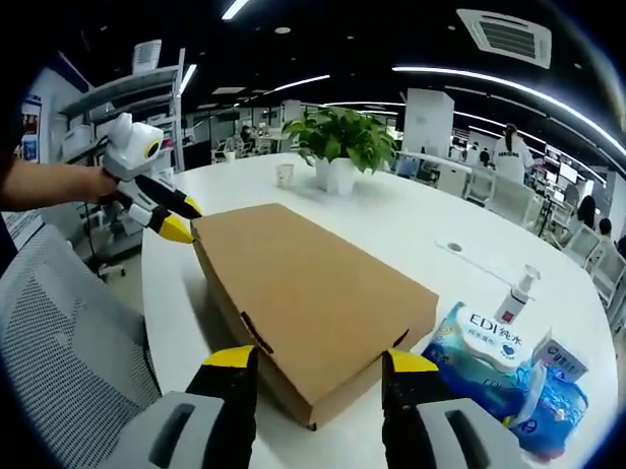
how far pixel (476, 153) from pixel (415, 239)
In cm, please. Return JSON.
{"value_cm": 546.1}

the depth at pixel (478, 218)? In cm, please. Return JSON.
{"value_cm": 63.2}

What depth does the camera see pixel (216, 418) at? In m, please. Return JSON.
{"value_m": 0.044}

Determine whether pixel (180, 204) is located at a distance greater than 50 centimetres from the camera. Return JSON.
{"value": false}

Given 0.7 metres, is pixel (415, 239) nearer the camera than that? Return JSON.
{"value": true}

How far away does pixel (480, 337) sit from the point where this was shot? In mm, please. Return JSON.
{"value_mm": 146}

